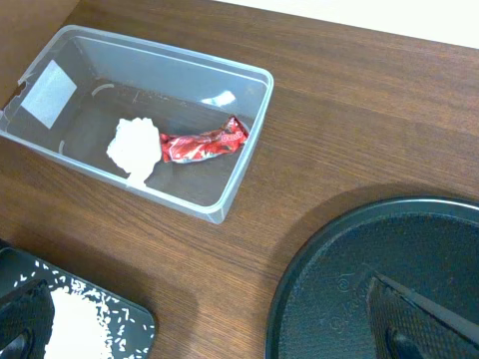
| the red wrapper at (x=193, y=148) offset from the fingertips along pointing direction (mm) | 336 |
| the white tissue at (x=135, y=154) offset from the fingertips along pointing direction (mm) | 343 |
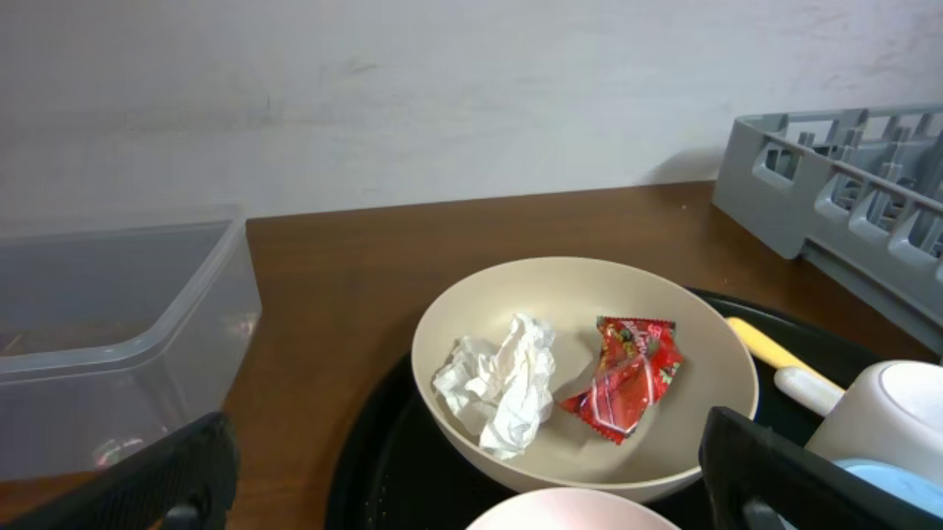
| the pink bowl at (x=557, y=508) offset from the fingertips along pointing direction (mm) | 76 |
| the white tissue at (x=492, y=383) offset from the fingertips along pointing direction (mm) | 152 |
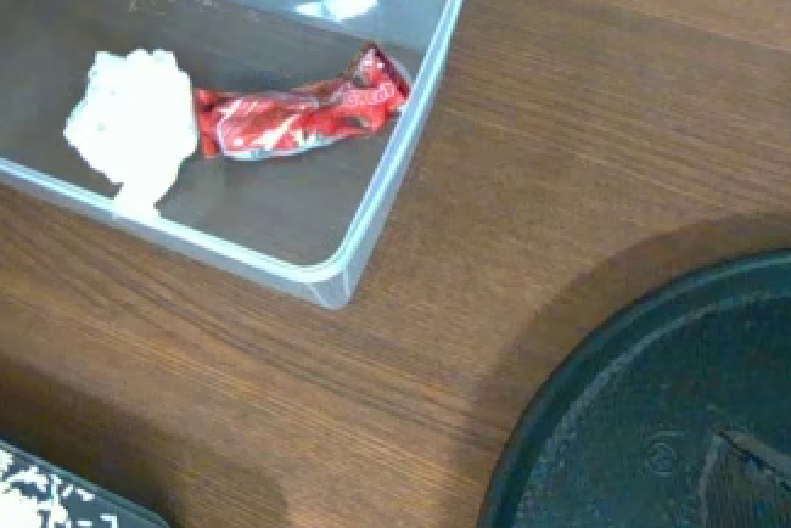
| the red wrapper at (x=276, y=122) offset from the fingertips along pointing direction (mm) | 336 |
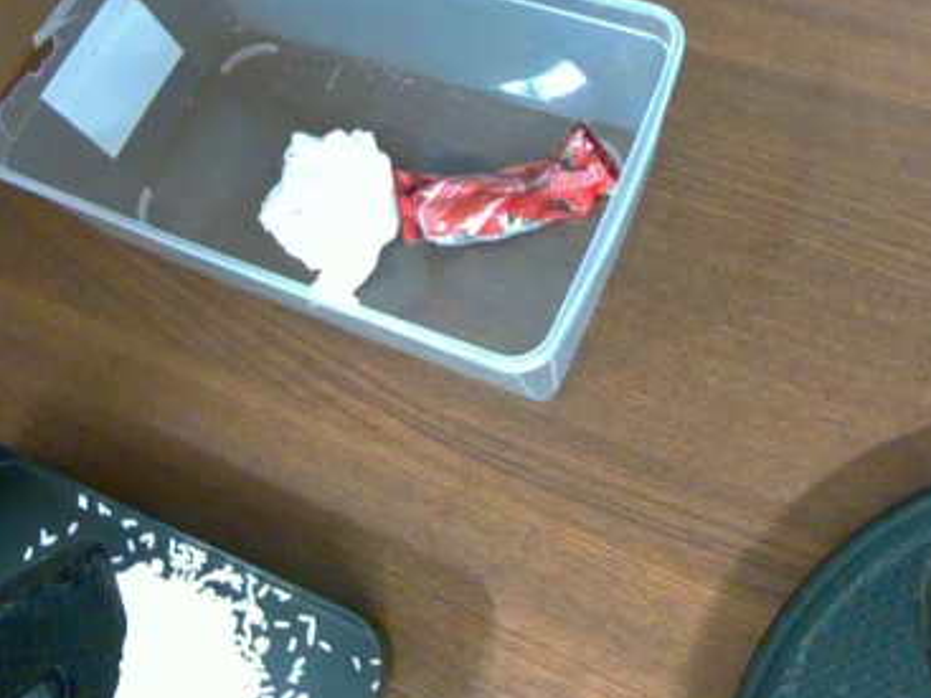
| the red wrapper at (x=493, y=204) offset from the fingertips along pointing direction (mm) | 334 |
